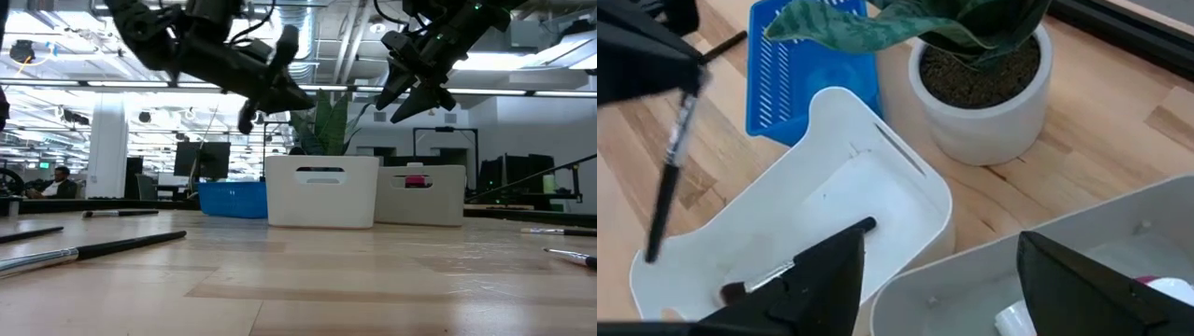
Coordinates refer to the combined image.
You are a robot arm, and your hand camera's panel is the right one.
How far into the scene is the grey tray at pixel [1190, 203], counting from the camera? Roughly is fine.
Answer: 20 centimetres.
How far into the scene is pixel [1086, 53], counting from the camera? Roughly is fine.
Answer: 32 centimetres.
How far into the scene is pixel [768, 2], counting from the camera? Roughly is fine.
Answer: 38 centimetres.
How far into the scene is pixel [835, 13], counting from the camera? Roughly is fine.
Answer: 13 centimetres.
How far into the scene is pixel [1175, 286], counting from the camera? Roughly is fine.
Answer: 15 centimetres.
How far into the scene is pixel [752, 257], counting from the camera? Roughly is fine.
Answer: 32 centimetres.
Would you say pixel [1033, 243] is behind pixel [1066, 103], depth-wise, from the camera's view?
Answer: No.
